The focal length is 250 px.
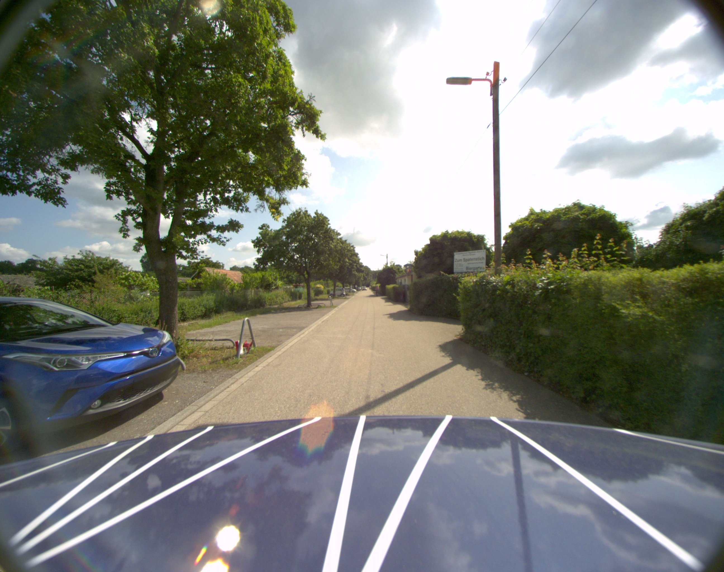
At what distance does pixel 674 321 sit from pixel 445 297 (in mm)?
9638

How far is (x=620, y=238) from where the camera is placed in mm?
9007

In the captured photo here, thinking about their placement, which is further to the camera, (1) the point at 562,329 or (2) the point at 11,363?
(1) the point at 562,329

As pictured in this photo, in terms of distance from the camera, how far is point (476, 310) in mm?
6131

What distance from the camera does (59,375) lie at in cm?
254

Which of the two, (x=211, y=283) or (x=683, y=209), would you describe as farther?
(x=211, y=283)

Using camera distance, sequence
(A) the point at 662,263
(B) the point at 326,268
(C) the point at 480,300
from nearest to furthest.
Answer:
(C) the point at 480,300 → (A) the point at 662,263 → (B) the point at 326,268

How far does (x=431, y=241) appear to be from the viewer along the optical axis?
1389cm

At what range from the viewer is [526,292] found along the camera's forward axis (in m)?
4.56

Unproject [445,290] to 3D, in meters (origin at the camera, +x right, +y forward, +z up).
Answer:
(3.87, 11.95, -0.07)

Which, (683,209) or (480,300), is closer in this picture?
(480,300)

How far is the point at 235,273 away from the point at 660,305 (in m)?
28.2

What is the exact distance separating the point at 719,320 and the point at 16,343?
829cm

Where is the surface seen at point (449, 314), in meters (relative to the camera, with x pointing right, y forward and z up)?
(4.03, 11.88, -1.21)

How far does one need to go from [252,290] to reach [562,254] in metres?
21.2

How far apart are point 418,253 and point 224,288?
46.4ft

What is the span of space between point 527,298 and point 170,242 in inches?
294

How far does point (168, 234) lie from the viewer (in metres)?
5.85

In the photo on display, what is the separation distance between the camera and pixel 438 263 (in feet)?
43.2

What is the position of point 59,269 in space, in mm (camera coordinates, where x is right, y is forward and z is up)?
(-21284, 17801, 1362)

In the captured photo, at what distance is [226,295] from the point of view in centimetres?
1985

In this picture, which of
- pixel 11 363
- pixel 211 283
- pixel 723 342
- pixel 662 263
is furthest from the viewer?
pixel 211 283

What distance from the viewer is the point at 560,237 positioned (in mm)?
9431
